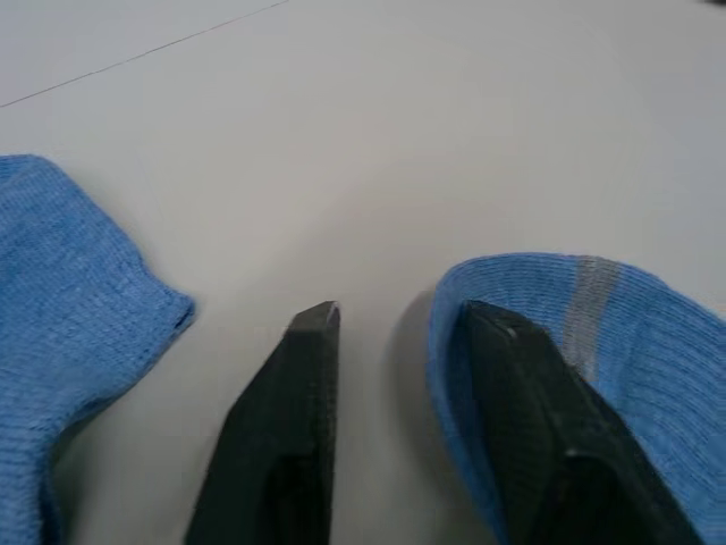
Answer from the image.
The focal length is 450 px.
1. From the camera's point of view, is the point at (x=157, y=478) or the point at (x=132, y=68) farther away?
point at (x=132, y=68)
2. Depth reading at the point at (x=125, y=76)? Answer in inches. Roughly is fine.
6
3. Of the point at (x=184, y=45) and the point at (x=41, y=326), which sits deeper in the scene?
point at (x=184, y=45)
